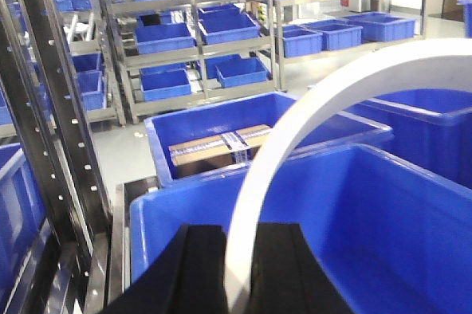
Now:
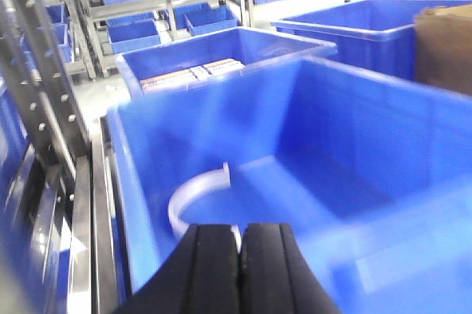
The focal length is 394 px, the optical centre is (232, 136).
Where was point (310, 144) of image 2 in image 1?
[363, 245]
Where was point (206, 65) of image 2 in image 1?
[238, 132]
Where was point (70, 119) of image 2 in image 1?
[91, 190]
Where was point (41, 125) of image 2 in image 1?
[60, 197]
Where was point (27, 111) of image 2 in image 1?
[47, 181]
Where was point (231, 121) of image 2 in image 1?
[270, 214]
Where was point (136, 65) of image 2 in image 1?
[165, 130]
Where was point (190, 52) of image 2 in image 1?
[222, 116]
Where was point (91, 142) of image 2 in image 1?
[112, 216]
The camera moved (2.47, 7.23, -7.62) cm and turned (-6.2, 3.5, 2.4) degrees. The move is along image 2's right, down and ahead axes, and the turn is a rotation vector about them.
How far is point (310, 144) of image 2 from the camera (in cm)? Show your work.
Match in image 1: (363, 245)
Lens distortion: small
Corrected for the turn = (363, 245) rotated by (6.2, -3.5, -2.4) degrees = (338, 194)
Disparity in y = 194 - 144 = 50 px
Pixels from centre = 194 - 136 = 58 px
Depth = (focal length * move down - pixels from centre * move ahead) / disparity = (394 * 7.23 - 58 * (-7.62)) / 50 = (2848.62 - (-441.96)) / 50 = 3290.58 / 50 = 65.8 cm
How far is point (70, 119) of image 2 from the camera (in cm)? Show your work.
Match in image 1: (91, 190)
Lens distortion: small
Corrected for the turn = (91, 190) rotated by (6.2, -3.5, -2.4) degrees = (66, 154)
Disparity in y = 154 - 119 = 35 px
Pixels from centre = 154 - 136 = 18 px
Depth = (focal length * move down - pixels from centre * move ahead) / disparity = (394 * 7.23 - 18 * (-7.62)) / 35 = (2848.62 - (-137.16)) / 35 = 2985.78 / 35 = 85.3 cm
